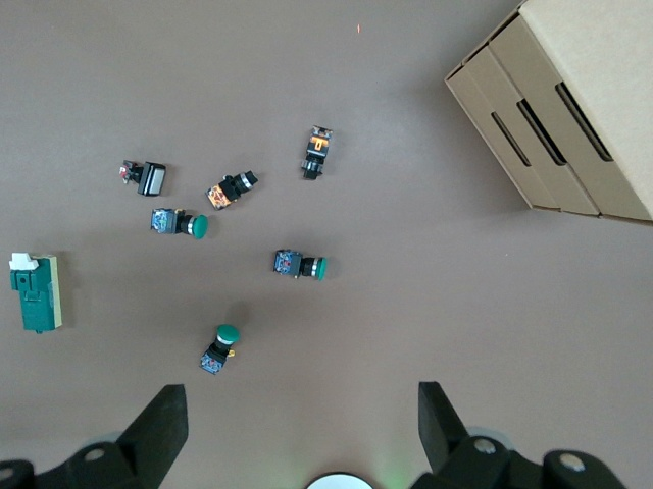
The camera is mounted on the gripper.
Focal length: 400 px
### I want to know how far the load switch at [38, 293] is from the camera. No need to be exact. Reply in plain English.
Looks like 613 mm.

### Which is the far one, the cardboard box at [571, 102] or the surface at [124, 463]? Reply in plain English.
Farther: the cardboard box at [571, 102]

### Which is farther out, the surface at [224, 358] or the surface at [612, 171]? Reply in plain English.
the surface at [224, 358]

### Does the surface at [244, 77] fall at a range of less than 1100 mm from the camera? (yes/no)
yes

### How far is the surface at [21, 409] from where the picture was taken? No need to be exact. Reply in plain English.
It's 689 mm away.

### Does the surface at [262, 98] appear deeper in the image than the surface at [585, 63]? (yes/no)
yes

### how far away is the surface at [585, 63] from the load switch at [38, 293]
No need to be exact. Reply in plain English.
769 mm or so.

